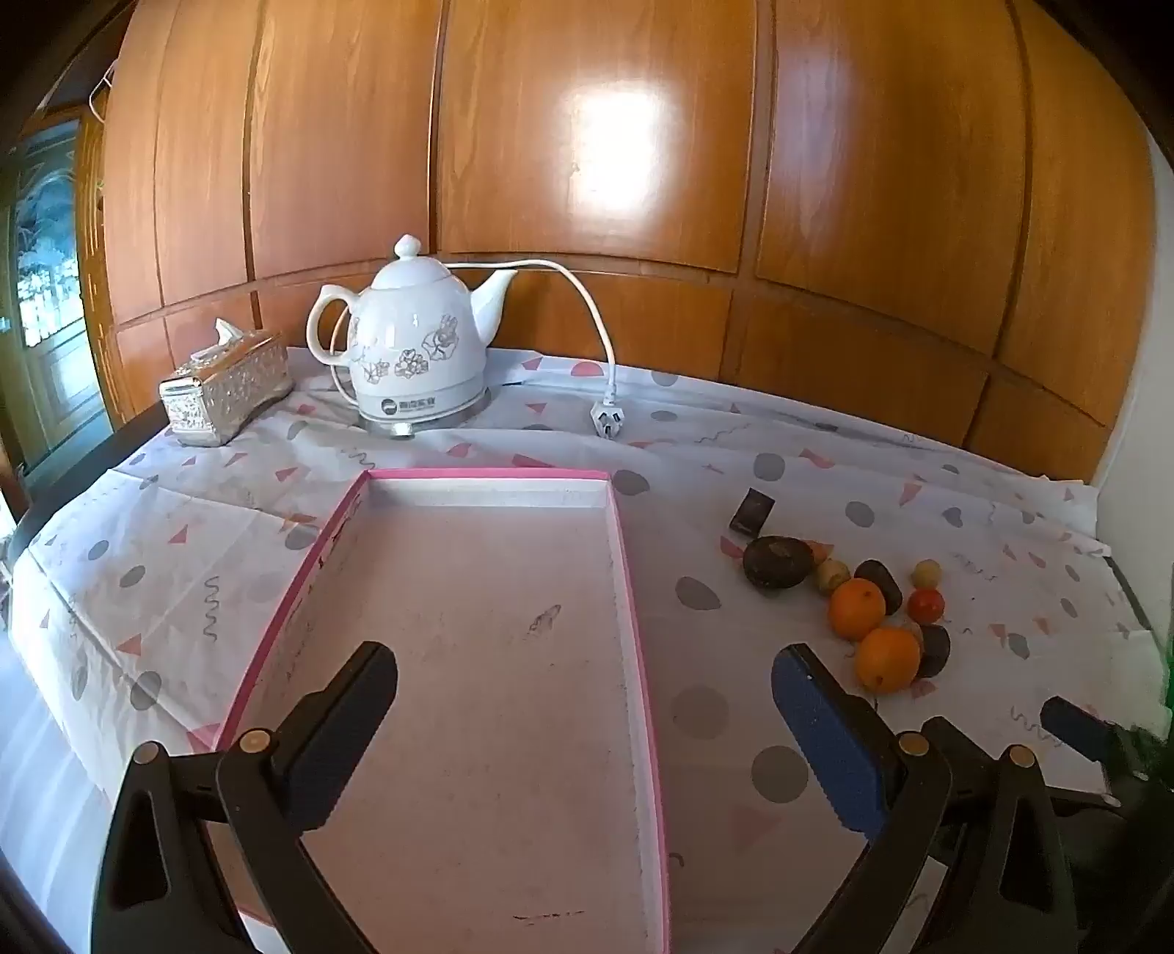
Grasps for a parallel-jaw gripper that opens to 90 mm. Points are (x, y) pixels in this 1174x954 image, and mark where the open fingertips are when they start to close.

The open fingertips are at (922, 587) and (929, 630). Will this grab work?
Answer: Yes

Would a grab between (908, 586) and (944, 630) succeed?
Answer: No

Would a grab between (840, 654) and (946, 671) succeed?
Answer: Yes

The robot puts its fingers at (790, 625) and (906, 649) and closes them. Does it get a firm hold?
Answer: No

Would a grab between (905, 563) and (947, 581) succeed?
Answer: Yes

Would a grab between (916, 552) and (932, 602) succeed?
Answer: No

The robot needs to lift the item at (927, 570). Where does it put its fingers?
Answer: [[897, 564], [953, 585]]

